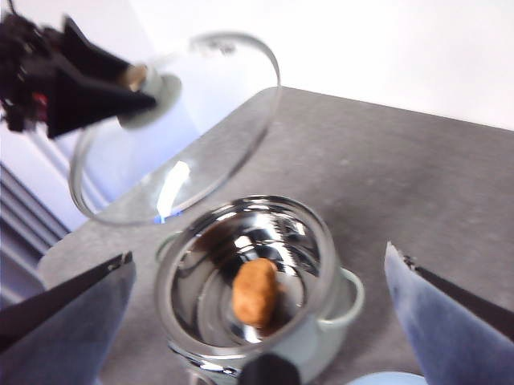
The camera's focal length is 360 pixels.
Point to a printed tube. no printed tube in view
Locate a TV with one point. no TV in this image
